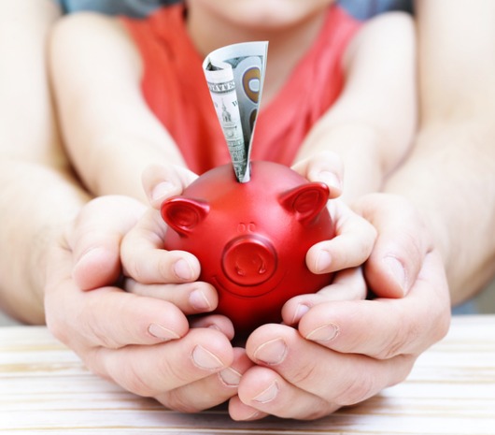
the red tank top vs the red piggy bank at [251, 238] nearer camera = the red piggy bank
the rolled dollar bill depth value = 19.1 inches
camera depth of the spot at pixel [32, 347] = 25.5 inches
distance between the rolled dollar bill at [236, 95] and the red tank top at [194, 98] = 16.5 inches
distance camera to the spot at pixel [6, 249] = 30.7 inches
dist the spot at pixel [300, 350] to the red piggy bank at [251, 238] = 2.4 inches
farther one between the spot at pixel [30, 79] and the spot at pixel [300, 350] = the spot at pixel [30, 79]
